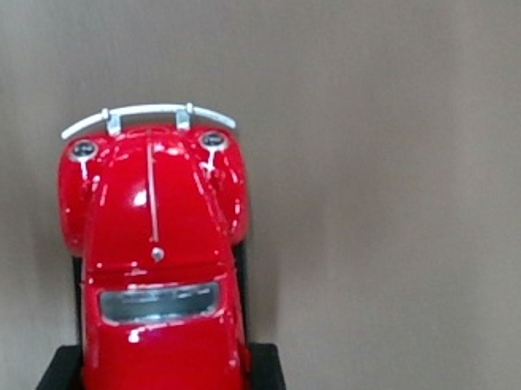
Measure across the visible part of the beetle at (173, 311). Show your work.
Physical size ≈ 3.9 cm
Opposite edges: (78, 314), (243, 309)
Size in pixels = sqrt((243 - 78)^2 + (314 - 309)^2) = 165 px
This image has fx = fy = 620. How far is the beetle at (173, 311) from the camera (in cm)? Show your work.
Depth = focal length * physical size / size in pixels = 620 * 3.9 / 165 = 14.7 cm
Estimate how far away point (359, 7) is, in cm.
16.9
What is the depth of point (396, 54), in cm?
17.1
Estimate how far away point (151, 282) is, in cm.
14.1
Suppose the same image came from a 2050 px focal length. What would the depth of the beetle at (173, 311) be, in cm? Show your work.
Depth = focal length * physical size / size in pixels = 2050 * 3.9 / 165 = 48.5 cm
